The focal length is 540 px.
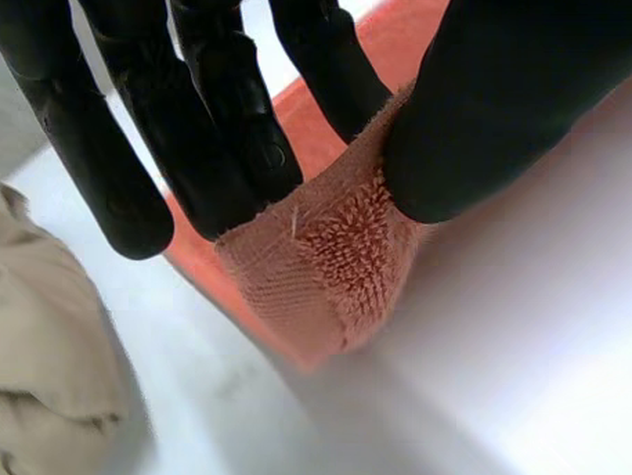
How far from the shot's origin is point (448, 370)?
0.267m

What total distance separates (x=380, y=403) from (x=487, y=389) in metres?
0.051

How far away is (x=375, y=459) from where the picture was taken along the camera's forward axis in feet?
0.839

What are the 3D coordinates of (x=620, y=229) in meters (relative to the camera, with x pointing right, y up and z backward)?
(0.152, 0.004, -0.280)

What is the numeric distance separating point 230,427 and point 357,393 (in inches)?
2.95

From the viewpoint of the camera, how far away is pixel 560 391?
0.244m

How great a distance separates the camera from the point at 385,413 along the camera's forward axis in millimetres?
267

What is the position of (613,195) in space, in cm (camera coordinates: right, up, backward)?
(15.6, 2.2, -29.3)

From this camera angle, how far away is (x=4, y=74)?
26.25 inches

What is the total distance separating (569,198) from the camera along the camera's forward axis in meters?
0.301

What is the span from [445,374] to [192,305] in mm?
181

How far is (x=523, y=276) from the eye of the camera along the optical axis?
0.927 feet

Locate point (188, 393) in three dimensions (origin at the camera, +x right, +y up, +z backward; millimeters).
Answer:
(-77, -94, -321)

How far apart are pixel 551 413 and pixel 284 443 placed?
12.8cm

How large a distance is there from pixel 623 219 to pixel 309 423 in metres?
0.191

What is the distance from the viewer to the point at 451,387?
0.262 m

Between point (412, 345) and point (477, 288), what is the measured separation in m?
0.045

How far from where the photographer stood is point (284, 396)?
0.295 m
